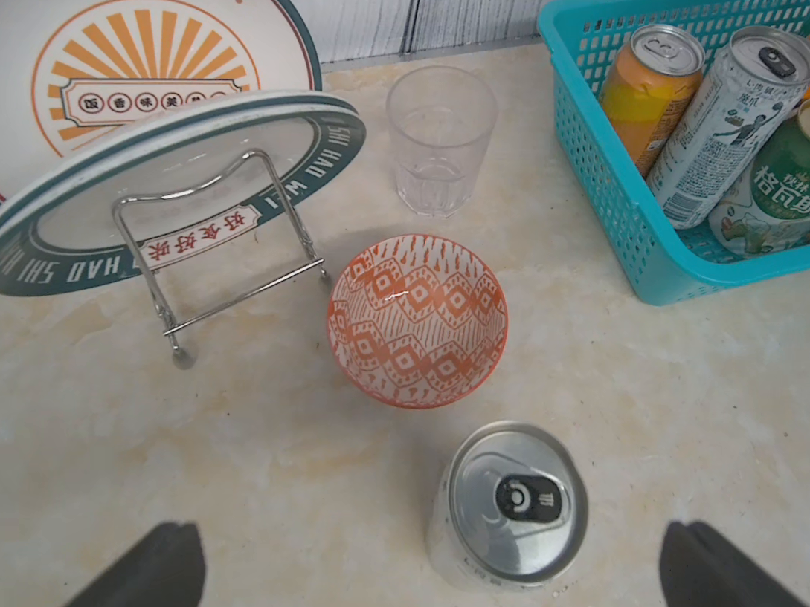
the white can at x=511, y=503 sideways correction - 3.5cm to the right.
the orange patterned bowl at x=416, y=321 distance from lens - 36.1cm.
tool tip to the white can at x=511, y=503 along axis - 6.3cm.
